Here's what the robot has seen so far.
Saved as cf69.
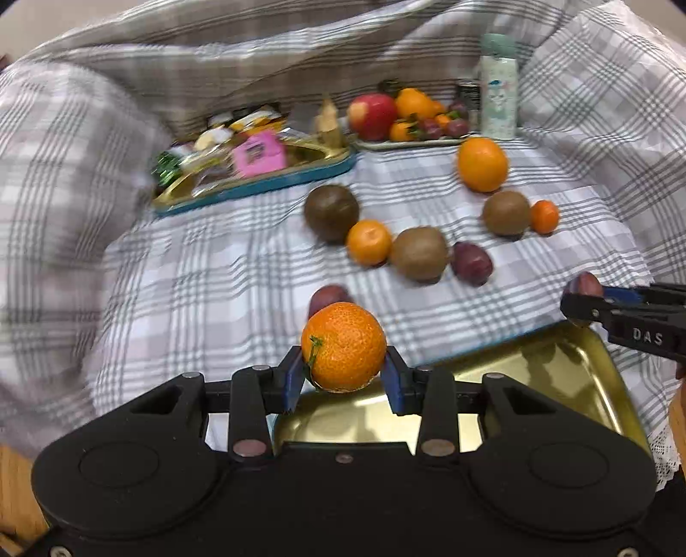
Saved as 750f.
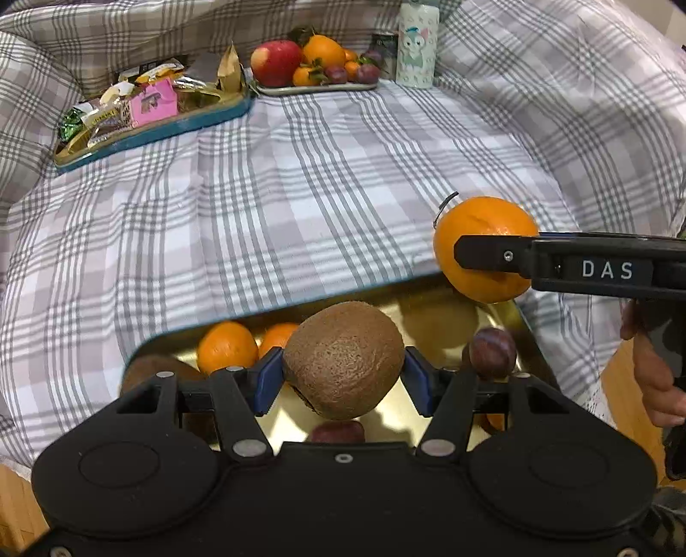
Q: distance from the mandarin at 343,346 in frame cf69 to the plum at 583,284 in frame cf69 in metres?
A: 0.195 m
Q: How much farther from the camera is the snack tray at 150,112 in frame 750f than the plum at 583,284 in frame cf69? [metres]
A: 0.122 m
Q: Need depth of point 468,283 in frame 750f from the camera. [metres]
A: 0.186 m
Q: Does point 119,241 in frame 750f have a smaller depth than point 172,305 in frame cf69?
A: yes
